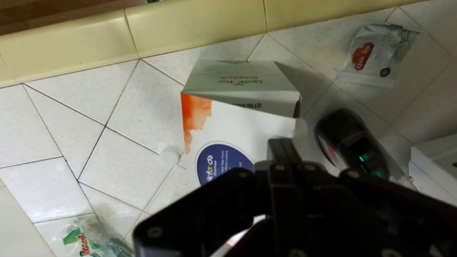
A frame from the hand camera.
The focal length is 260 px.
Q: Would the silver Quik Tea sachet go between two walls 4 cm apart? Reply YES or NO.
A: NO.
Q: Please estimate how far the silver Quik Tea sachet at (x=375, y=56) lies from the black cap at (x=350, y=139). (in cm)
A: 11.1 cm.
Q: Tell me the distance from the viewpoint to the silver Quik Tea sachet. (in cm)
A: 31.5 cm.
